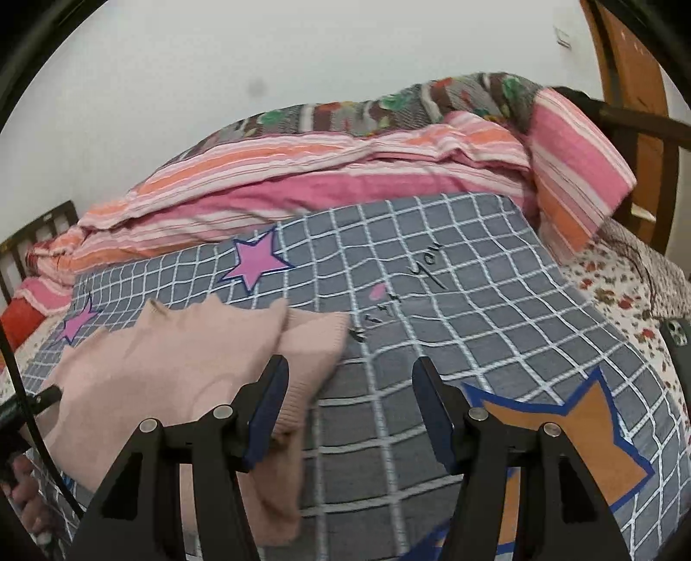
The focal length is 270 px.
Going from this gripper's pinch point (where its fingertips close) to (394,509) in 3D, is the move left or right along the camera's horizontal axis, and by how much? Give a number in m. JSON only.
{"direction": "right", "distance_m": 0.022}

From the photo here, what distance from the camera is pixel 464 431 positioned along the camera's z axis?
0.068m

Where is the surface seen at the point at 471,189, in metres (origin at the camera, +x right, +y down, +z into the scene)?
(0.195, -0.169, 0.374)

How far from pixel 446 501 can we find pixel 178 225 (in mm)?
547

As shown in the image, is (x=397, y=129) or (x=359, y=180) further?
(x=397, y=129)

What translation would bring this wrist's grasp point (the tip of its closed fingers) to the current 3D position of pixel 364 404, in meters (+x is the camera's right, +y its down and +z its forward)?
(0.008, 0.038, 0.041)

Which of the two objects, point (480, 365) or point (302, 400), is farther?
point (480, 365)

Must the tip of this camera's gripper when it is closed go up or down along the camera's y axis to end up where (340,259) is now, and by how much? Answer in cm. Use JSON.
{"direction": "up", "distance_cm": 8.4}

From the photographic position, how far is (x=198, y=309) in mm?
308

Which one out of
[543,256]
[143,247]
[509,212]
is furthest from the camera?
[143,247]

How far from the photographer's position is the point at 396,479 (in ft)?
0.394

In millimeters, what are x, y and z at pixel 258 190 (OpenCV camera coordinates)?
(-152, -173, 399)

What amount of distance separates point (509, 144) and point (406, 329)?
39.5 centimetres

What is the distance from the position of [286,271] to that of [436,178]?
0.271m

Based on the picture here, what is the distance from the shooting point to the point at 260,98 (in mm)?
490

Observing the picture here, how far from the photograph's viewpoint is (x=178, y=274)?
0.395m

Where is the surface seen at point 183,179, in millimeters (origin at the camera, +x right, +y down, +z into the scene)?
(-323, -222, 408)

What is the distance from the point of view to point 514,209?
0.339 meters

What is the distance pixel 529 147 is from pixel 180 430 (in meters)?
0.559

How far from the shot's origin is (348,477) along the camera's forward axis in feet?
0.413

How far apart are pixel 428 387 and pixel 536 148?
45.8 centimetres

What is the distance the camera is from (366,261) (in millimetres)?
333

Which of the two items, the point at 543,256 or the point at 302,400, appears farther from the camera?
the point at 543,256

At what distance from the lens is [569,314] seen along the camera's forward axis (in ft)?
0.699

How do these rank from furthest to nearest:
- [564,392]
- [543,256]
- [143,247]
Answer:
[143,247], [543,256], [564,392]

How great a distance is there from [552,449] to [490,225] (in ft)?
1.172

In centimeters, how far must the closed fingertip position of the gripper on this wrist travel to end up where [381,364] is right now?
7.7
